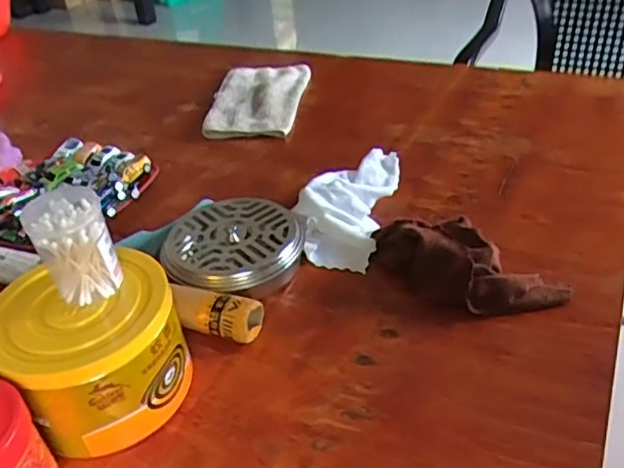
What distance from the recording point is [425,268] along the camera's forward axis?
0.54 m

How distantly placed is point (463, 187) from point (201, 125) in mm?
415

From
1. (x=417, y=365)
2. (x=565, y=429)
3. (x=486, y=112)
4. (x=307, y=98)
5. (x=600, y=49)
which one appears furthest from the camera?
(x=600, y=49)

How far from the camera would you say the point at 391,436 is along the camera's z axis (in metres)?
0.44

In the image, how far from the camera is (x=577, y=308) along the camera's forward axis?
1.711ft

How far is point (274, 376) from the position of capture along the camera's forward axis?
1.626ft

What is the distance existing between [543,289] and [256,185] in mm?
371

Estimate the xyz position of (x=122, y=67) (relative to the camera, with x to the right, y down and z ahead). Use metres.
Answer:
(-0.399, -0.351, 1.240)

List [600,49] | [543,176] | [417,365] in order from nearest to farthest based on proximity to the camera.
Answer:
[417,365], [543,176], [600,49]

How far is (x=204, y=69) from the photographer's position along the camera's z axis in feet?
3.54

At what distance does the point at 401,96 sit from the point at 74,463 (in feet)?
2.17

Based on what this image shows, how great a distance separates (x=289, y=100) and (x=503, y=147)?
34.3cm

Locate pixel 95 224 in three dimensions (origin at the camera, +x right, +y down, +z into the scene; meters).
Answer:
(-0.156, -0.007, 0.424)

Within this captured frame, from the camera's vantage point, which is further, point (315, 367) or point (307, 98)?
point (307, 98)

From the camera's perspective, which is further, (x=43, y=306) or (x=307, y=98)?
(x=307, y=98)

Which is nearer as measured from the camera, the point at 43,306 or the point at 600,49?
the point at 43,306

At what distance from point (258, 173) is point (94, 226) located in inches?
14.48

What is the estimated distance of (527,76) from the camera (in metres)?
0.91

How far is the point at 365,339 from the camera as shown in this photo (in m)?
0.52

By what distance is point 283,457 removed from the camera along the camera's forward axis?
0.44m

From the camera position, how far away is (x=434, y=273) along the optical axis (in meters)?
0.54

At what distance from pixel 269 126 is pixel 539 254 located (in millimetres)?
420

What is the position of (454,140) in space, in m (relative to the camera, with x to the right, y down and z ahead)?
(0.192, -0.126, 0.793)
